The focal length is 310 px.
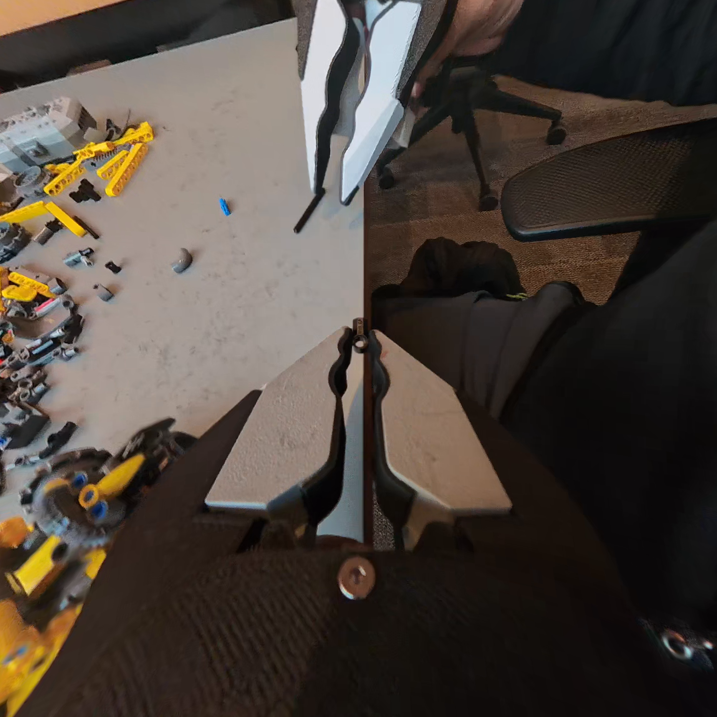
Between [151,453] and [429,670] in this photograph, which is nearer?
[429,670]

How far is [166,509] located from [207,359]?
16.3 centimetres

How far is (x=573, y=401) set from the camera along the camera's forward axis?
176mm

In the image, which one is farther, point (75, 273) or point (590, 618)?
point (75, 273)

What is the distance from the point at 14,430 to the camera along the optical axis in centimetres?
19.6

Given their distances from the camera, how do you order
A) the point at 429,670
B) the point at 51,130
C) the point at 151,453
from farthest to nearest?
1. the point at 51,130
2. the point at 151,453
3. the point at 429,670

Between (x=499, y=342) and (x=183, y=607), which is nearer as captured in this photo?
(x=183, y=607)

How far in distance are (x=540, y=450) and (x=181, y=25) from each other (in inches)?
26.14

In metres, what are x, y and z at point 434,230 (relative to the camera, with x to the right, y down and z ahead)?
(0.267, -0.446, 1.085)

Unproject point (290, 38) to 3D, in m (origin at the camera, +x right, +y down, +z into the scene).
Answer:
(-0.081, -0.382, 0.375)

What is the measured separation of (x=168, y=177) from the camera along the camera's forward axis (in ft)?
1.00

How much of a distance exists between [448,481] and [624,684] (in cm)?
3.6

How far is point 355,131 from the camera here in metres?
0.19

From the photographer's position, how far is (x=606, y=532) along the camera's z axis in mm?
134

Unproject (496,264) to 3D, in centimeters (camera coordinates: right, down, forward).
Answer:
(21.6, -14.6, 48.3)

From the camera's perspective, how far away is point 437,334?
0.29 m

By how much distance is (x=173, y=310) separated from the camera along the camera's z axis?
234 mm

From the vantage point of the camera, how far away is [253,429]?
82 mm

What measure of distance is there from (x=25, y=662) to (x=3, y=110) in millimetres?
694

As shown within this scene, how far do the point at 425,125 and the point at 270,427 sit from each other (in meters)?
1.31

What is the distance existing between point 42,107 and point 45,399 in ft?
1.07

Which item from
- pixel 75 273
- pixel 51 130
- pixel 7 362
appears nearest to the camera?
pixel 7 362

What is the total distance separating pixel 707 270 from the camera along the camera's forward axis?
0.439ft
